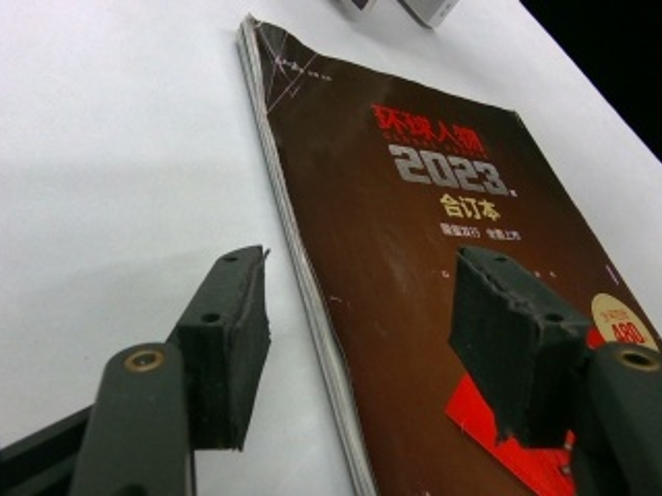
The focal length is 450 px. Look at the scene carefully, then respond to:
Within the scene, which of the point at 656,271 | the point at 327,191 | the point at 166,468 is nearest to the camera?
the point at 166,468

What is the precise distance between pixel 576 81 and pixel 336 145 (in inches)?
15.87

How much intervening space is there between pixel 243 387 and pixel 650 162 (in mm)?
504

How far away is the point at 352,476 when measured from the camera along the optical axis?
0.406 ft

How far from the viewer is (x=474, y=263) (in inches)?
3.76

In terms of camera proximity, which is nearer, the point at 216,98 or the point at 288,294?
the point at 288,294

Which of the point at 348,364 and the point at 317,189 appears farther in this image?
the point at 317,189

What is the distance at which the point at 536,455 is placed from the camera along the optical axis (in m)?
0.157

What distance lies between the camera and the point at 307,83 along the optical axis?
0.696 feet

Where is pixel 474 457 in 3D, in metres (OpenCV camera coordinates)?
(0.046, 0.068, 0.144)

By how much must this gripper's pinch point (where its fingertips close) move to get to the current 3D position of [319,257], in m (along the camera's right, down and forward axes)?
(-0.012, -0.004, 0.044)

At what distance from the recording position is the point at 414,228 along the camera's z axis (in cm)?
19.5

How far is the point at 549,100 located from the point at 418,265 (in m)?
0.298

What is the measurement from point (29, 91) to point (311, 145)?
0.101 m

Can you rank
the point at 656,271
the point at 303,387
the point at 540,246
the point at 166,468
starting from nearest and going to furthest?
1. the point at 166,468
2. the point at 303,387
3. the point at 540,246
4. the point at 656,271

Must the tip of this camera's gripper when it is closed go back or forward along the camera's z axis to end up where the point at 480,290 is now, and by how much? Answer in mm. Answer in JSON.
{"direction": "back", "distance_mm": 23}

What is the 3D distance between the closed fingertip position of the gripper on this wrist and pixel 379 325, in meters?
0.046

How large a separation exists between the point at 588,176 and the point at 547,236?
0.127 metres

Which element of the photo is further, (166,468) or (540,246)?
(540,246)

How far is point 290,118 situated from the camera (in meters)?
0.191

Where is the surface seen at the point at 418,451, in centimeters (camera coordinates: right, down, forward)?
(2.6, 6.1, 13.5)

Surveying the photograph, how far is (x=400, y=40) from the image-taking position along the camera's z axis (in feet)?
1.026

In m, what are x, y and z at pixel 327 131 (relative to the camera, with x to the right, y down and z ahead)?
(-0.001, -0.052, 0.201)

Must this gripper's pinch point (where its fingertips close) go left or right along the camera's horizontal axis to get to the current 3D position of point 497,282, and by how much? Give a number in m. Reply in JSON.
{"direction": "right", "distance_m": 0.024}

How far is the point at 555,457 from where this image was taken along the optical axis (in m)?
0.161

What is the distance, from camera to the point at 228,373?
0.233 feet
